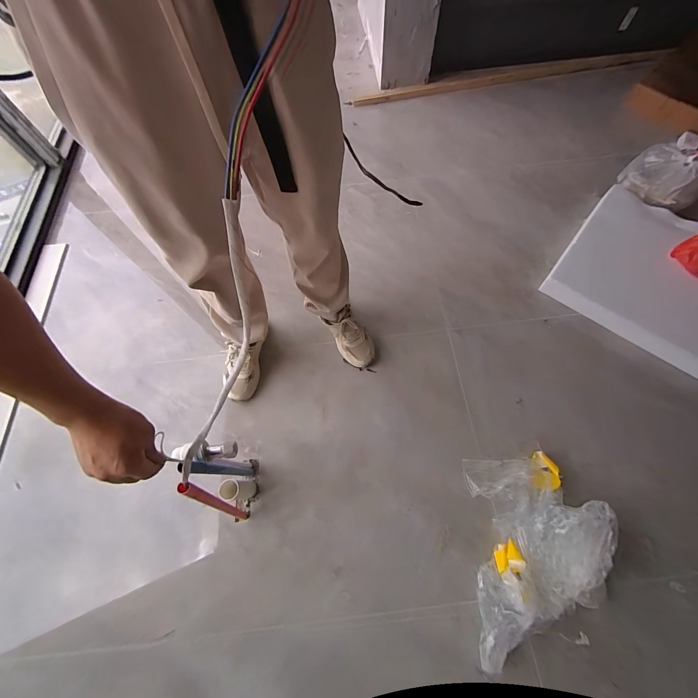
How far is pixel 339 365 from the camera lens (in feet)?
3.335

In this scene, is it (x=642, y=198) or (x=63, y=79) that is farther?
(x=642, y=198)

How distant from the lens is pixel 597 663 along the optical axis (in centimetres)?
70.7

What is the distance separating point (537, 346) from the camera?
100.9cm

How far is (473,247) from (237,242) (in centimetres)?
112.1

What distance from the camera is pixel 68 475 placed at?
1.005m

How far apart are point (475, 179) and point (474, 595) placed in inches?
60.73

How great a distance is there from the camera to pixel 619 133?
1.375m

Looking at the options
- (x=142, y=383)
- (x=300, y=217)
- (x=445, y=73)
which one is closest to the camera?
(x=300, y=217)

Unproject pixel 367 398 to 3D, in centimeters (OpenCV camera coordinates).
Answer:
(5.7, 15.7, 96.7)

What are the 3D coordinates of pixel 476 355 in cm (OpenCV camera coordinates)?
(42.1, 2.1, 101.1)

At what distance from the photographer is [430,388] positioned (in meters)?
0.970

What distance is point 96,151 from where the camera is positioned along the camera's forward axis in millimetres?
422

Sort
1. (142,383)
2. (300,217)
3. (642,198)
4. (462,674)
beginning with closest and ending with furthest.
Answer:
(300,217)
(462,674)
(142,383)
(642,198)

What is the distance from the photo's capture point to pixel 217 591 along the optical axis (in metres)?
0.793

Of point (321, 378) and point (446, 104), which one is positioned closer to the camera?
point (321, 378)

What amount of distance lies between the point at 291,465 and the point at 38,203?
155.6 cm

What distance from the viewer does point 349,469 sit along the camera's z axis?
35.16 inches

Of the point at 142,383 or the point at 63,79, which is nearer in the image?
the point at 63,79

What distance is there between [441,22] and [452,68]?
0.611 feet

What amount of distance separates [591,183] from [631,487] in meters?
1.179

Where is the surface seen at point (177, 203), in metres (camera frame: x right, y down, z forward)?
(-0.273, -0.232, 0.490)

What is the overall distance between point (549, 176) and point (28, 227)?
2.247m
